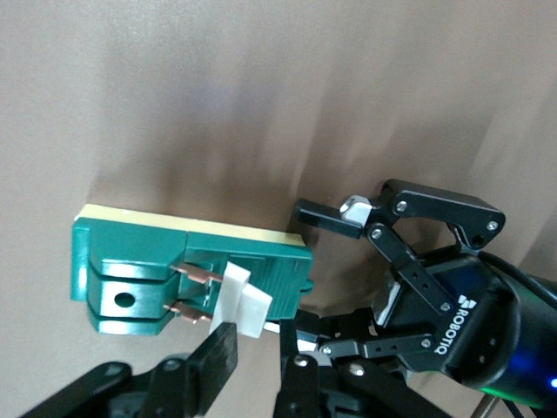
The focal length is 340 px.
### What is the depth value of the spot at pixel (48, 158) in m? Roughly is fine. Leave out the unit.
0.16

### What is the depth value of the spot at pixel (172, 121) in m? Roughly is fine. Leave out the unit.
0.17

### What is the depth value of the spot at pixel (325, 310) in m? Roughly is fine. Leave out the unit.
0.24

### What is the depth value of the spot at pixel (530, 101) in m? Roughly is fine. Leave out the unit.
0.21

